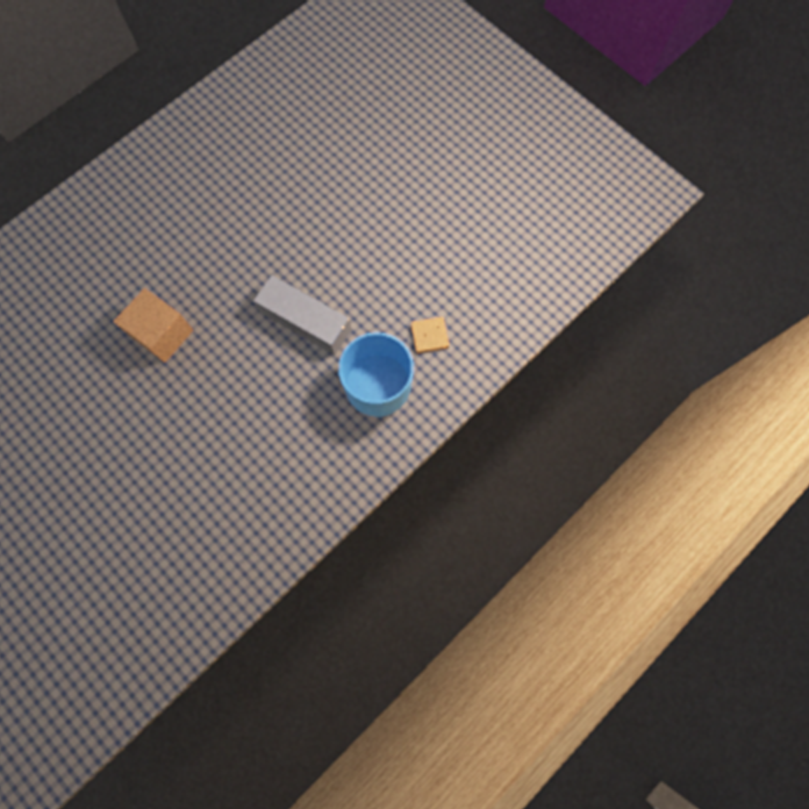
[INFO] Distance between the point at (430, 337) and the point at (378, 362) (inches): 4.5
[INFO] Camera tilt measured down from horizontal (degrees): 74
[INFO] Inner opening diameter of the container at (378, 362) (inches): 5.0
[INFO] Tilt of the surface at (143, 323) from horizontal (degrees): 0
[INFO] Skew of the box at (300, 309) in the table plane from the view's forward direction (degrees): 61
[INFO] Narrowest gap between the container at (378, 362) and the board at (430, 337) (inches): 1.4
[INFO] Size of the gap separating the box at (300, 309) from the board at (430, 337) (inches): 4.7
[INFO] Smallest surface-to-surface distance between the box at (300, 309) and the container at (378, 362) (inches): 1.6
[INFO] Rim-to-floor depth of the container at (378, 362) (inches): 3.9
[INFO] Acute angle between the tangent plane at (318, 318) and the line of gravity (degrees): 90
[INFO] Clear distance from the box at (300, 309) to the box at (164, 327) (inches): 5.3
